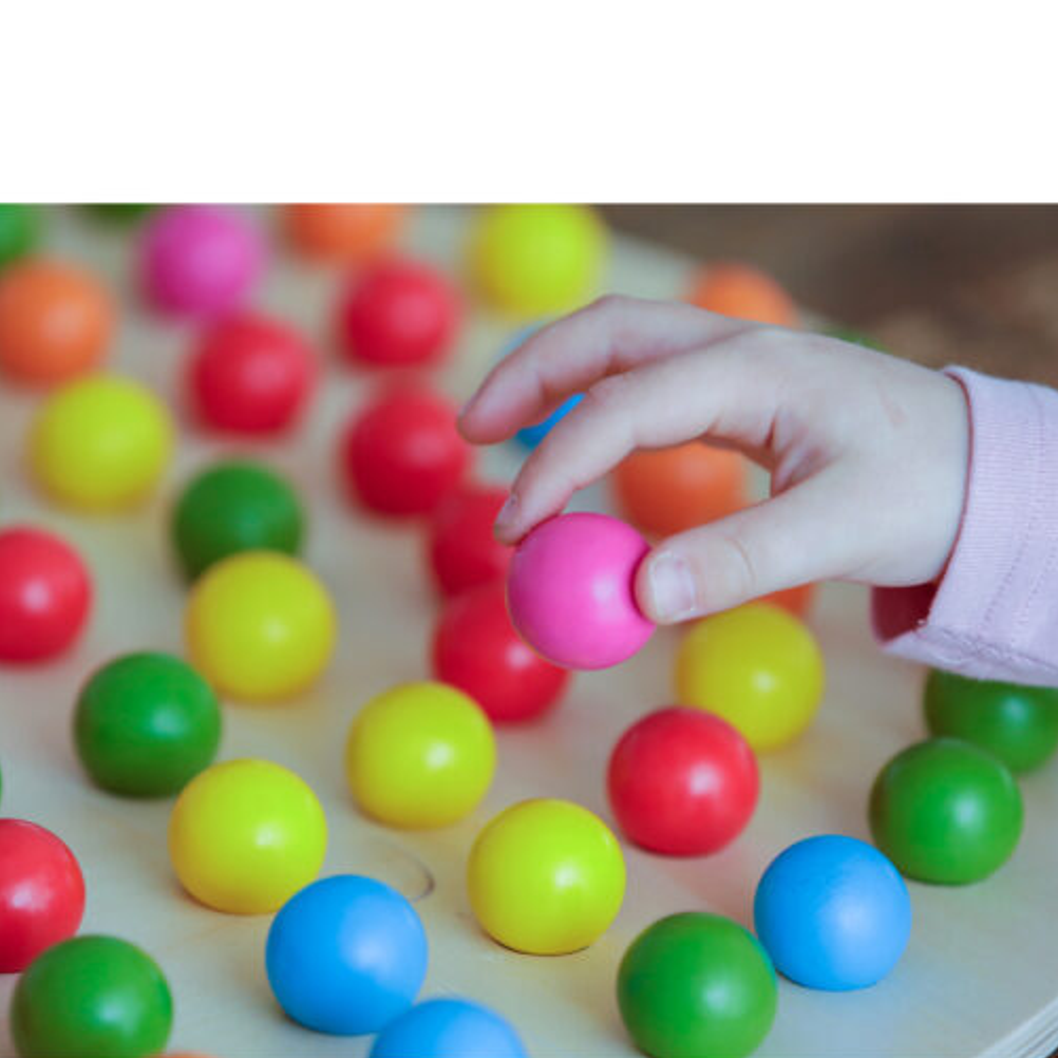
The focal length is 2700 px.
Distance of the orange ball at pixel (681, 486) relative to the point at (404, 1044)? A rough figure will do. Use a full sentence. The distance separating the point at (404, 1044) and the orange ball at pixel (681, 486) is roughly 20 cm.
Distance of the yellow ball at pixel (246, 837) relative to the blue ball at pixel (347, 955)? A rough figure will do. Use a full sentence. The distance separating the blue ball at pixel (347, 955) and the yellow ball at pixel (246, 837) is roughly 4 cm.
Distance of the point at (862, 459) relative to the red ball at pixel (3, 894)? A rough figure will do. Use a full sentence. The distance separating the red ball at pixel (3, 894) and the point at (862, 459) is roughly 15 cm.
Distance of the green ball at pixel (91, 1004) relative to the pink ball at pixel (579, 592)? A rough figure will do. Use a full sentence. The distance separating the pink ball at pixel (579, 592) and the green ball at pixel (91, 1004) is roughly 10 cm.
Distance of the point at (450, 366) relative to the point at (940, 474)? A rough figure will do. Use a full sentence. The distance separating the point at (940, 474) and the point at (450, 366) is roughly 23 cm.
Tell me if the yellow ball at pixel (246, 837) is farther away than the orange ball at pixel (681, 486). No.
